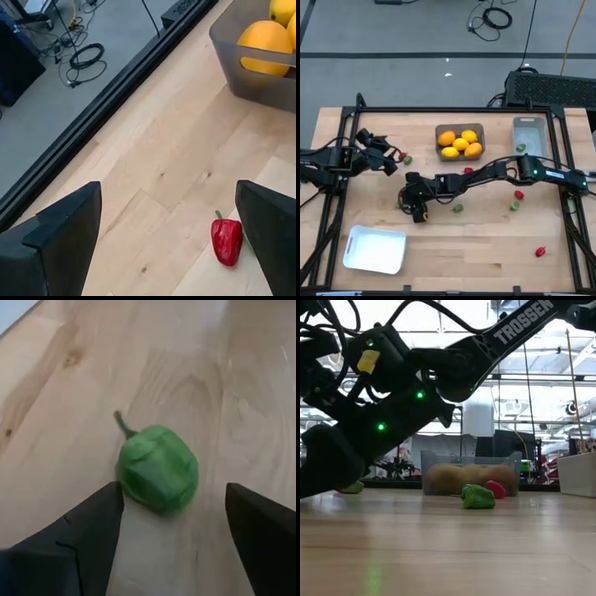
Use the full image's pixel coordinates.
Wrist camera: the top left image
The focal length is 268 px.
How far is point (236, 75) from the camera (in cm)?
27.8
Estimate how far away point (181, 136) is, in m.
0.312
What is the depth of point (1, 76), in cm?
200.8
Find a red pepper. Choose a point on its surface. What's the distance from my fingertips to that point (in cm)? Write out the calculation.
Where the fingertips would meet: pixel (168, 197), depth: about 11.0 cm
Red pepper: pixel (226, 241), depth: about 21.1 cm
Forward = object depth - fingertip depth = 21.1 - 11.0 = 10.1 cm
Right of the fingertips: about 5.6 cm
Down from the fingertips: about 5.3 cm
Distance = sqrt(forward^2 + right^2 + down^2) = sqrt(10.1^2 + 5.6^2 + 5.3^2) = 12.7 cm
